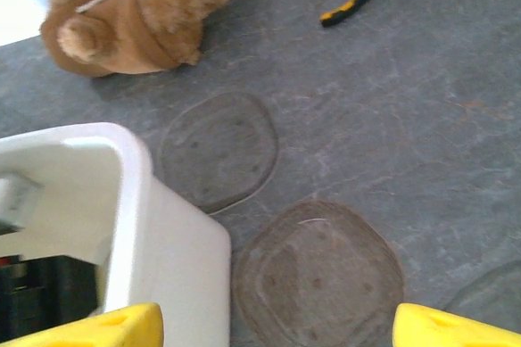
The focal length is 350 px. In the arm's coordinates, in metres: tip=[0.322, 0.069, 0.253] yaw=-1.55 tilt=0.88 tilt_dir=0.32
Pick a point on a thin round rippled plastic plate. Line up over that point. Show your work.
Thin round rippled plastic plate: pixel (318, 278)
Spot straight below the gripper: (366, 323)
Offset right in the image ≈ -0.040 m
Offset up in the image ≈ 0.039 m
Image right, in the arm's axes = (cos(yaw), sin(yaw)) = (cos(-1.55), sin(-1.55)) = (0.021, -1.000)
Image up, in the arm's axes = (-sin(yaw), cos(yaw)) = (1.000, 0.021)
Move = offset right · image right + offset up · image up = -0.040 · (0.021, -1.000) + 0.039 · (1.000, 0.021) = (0.038, 0.041) m
Target = tip + move = (0.322, 0.069) + (0.038, 0.041) = (0.360, 0.110) m
Length of the move = √(0.038² + 0.041²) = 0.056 m
Lined up already (within 0.02 m)? 0.056 ≥ 0.02, so no
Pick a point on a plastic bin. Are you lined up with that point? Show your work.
Plastic bin: pixel (168, 259)
Spot straight below the gripper: (366, 323)
Offset right in the image ≈ -0.120 m
Offset up in the image ≈ 0.042 m
Image right, in the arm's axes = (cos(yaw), sin(yaw)) = (cos(-1.55), sin(-1.55)) = (0.021, -1.000)
Image up, in the arm's axes = (-sin(yaw), cos(yaw)) = (1.000, 0.021)
Move = offset right · image right + offset up · image up = -0.120 · (0.021, -1.000) + 0.042 · (1.000, 0.021) = (0.039, 0.121) m
Target = tip + move = (0.322, 0.069) + (0.039, 0.121) = (0.361, 0.190) m
Length of the move = √(0.039² + 0.121²) = 0.127 m
Lined up (within 0.02 m)? 0.127 ≥ 0.02, so no
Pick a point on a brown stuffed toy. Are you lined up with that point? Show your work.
Brown stuffed toy: pixel (140, 28)
Spot straight below the gripper: (366, 323)
Offset right in the image ≈ -0.218 m
Offset up in the image ≈ 0.318 m
Image right, in the arm's axes = (cos(yaw), sin(yaw)) = (cos(-1.55), sin(-1.55)) = (0.021, -1.000)
Image up, in the arm's axes = (-sin(yaw), cos(yaw)) = (1.000, 0.021)
Move = offset right · image right + offset up · image up = -0.218 · (0.021, -1.000) + 0.318 · (1.000, 0.021) = (0.313, 0.225) m
Target = tip + move = (0.322, 0.069) + (0.313, 0.225) = (0.635, 0.294) m
Length of the move = √(0.313² + 0.225²) = 0.385 m
Lined up (within 0.02 m)? 0.385 ≥ 0.02, so no
